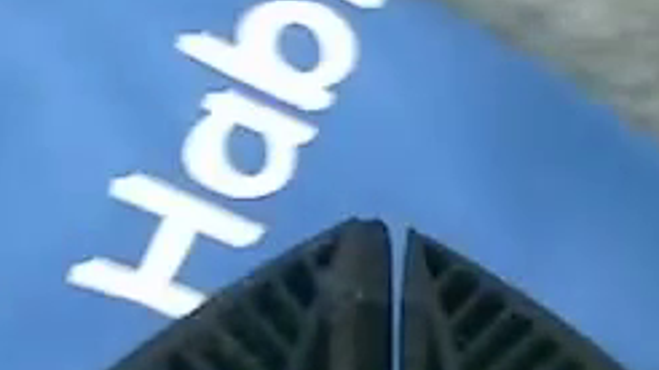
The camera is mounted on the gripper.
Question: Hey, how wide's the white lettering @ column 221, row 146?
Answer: ~15 millimeters

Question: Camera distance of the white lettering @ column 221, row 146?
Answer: ~166 millimeters

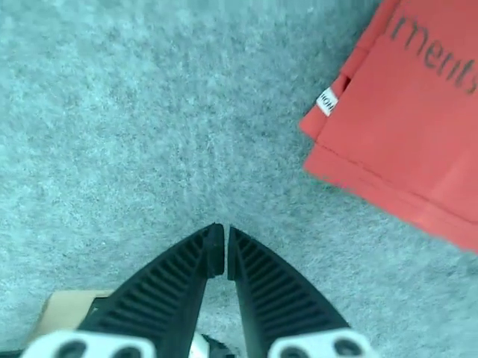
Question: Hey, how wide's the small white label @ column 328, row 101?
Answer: ~11 millimeters

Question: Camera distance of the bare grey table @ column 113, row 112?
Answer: ~214 millimeters

